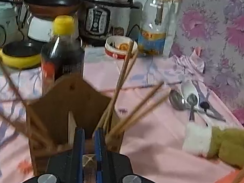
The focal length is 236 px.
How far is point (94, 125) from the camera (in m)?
0.396
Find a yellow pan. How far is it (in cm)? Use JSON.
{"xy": [11, 57], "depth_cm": 74.6}
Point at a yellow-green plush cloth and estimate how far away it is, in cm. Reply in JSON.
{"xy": [222, 141], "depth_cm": 43.3}
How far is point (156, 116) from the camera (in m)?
0.582
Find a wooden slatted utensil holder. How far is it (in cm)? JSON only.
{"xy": [67, 116], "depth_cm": 37.1}
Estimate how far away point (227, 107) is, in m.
0.667
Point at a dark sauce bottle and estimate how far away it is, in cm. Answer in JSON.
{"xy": [63, 52], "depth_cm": 38.0}
